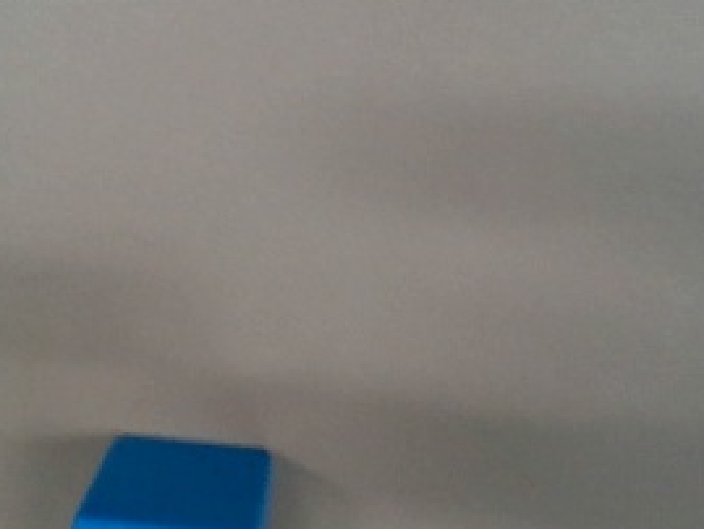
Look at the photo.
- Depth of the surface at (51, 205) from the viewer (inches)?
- 11.1 in.
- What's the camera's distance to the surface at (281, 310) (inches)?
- 11.4 in.
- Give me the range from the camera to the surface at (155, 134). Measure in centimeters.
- 27.5 cm.
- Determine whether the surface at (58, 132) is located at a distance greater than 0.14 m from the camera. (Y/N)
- Y.
